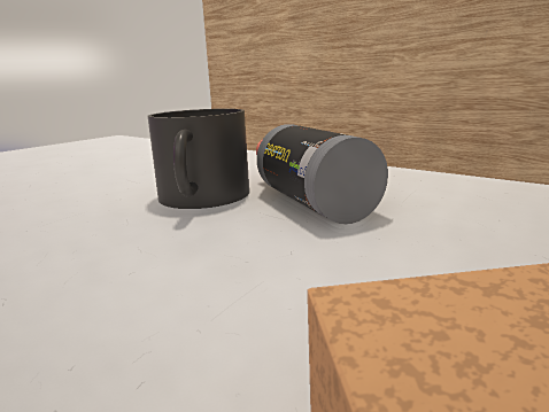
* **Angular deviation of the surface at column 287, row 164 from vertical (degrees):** 16 degrees
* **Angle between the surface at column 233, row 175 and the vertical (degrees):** 0 degrees
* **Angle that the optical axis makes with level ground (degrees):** 18 degrees
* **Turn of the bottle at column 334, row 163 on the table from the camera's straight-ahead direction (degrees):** 23 degrees
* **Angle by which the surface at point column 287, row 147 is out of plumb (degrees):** 39 degrees
